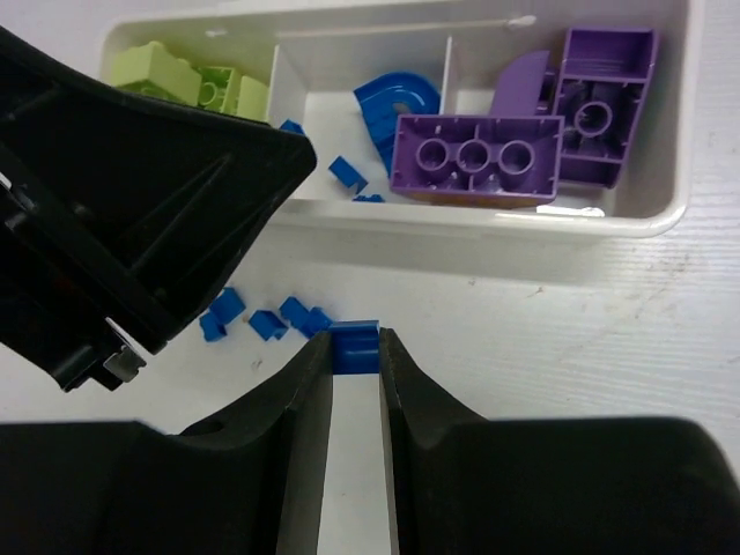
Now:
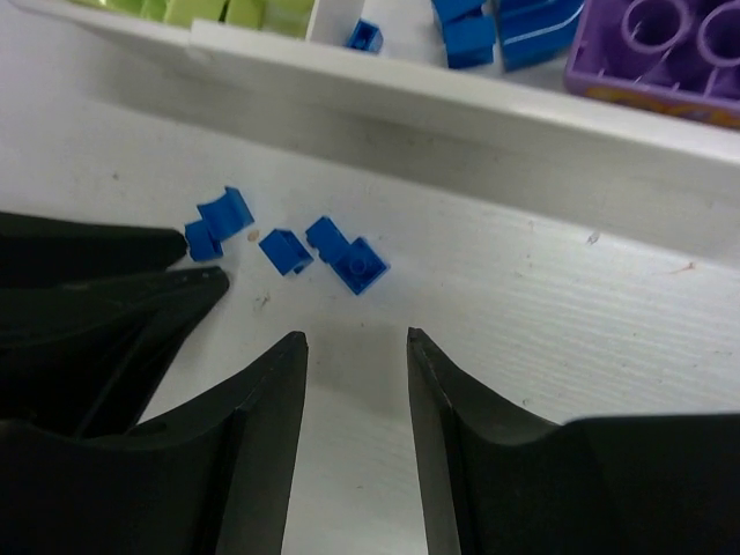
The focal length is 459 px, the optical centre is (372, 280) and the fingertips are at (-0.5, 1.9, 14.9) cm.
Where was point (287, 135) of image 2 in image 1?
[262, 247]
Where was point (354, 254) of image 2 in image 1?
[312, 319]
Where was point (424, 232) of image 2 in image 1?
[359, 297]
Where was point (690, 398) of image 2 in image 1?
[561, 384]
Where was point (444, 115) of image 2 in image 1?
[346, 221]
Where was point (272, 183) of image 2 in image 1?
[255, 280]
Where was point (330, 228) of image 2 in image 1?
[295, 303]
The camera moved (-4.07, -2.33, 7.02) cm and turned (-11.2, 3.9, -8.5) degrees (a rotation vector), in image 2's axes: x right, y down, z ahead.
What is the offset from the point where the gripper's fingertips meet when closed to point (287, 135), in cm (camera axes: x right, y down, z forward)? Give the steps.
In image 1: (262, 247)
Lens distortion: small
Corrected for the turn = (262, 247) rotated by (11.2, -3.9, 8.5) degrees = (237, 134)
Parallax in x = 237 − 287 = -50 px
Pixels from centre = 237 − 372 = -135 px
Depth = (focal length × move right − pixels from centre × move ahead) ÷ parallax = (459 × (-4.07) − (-135) × 7.02) ÷ (-50) = (-1868.13 − (-947.7)) ÷ (-50) = -920.43 ÷ (-50) = 18.4 cm
Right of the camera = (x − centre x) × depth ÷ focal length = (287 − 372) × 18.4 ÷ 459 = -3.4 cm
Down from the camera = (y − centre y) × depth ÷ focal length = (135 − 280) × 18.4 ÷ 459 = -5.8 cm
Offset = (right, down, depth) − fingertips = (-3.4, -5.8, 18.4) − (-0.5, 1.9, 14.9) = (-2.9, -7.7, 3.5) cm
Between the fingers? no
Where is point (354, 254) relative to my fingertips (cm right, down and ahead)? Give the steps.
In image 1: (312, 319)
Lens distortion: small
Corrected for the turn = (312, 319) rotated by (11.2, -3.9, 8.5) degrees = (281, 217)
Parallax in x = 281 − 354 = -73 px
Pixels from centre = 281 − 372 = -91 px
Depth = (focal length × move right − pixels from centre × move ahead) ÷ parallax = (459 × (-4.07) − (-91) × 7.02) ÷ (-73) = (-1868.13 − (-638.82)) ÷ (-73) = -1229.31 ÷ (-73) = 16.8 cm
Right of the camera = (x − centre x) × depth ÷ focal length = (354 − 372) × 16.8 ÷ 459 = -0.7 cm
Down from the camera = (y − centre y) × depth ÷ focal length = (254 − 280) × 16.8 ÷ 459 = -1.0 cm
Offset = (right, down, depth) − fingertips = (-0.7, -1.0, 16.8) − (-0.5, 1.9, 14.9) = (-0.2, -2.9, 1.9) cm
Between the fingers? no
